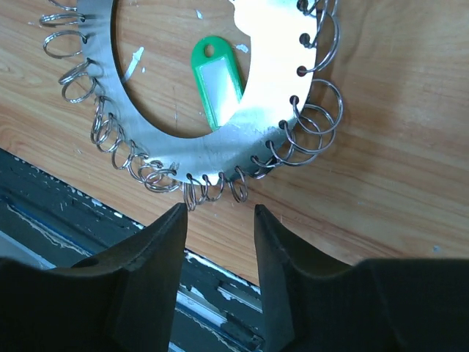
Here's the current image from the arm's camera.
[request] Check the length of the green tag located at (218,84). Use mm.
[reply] ~40mm
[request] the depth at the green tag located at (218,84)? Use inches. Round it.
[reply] ~6in
